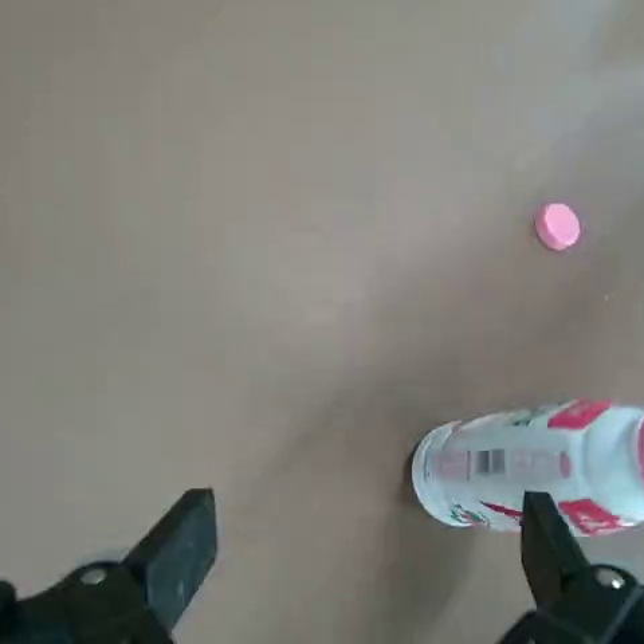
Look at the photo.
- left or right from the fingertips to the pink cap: right
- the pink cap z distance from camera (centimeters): 45.3
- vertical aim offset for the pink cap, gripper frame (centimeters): up 10.6
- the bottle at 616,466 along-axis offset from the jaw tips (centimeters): 5.4
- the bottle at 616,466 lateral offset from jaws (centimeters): right 9.5
